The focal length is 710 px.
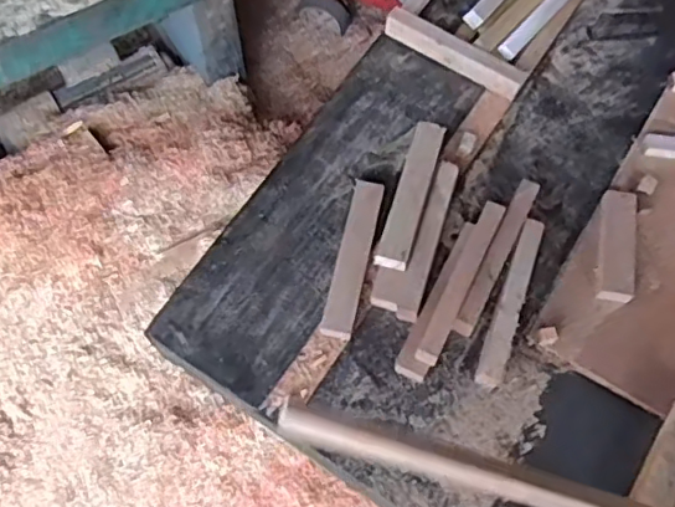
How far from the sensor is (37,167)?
1.190 metres

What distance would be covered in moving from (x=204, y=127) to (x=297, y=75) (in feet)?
1.123

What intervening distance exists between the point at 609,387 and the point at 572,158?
206 mm

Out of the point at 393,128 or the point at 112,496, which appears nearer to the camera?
the point at 393,128

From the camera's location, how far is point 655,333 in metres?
0.573

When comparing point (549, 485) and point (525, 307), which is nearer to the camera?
point (549, 485)

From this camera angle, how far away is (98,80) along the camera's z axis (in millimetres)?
1386

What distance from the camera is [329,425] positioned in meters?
0.335

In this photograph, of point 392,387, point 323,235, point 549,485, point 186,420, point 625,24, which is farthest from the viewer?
point 186,420

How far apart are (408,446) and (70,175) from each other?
97.4 cm

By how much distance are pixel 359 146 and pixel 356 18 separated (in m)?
1.050

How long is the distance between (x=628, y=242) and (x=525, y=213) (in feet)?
0.290

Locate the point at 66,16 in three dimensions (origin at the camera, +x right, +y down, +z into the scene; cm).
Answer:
(-33.8, -29.5, 87.2)

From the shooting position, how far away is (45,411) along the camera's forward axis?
3.570ft

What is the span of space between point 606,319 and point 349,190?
0.235 metres

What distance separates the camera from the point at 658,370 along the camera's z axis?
0.559 m

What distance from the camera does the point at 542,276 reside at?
23.23 inches

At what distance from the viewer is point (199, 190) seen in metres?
1.166

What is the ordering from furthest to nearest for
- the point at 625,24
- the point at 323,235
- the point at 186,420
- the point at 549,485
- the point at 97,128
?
the point at 97,128 → the point at 186,420 → the point at 625,24 → the point at 323,235 → the point at 549,485

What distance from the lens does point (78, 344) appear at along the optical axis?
110.0 cm

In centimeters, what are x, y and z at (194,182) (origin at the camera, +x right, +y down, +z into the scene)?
(-23.7, -11.8, 116.4)

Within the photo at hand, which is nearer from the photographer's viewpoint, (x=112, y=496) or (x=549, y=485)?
(x=549, y=485)

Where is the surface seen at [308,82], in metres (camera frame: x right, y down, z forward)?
(-0.061, -0.354, 1.475)
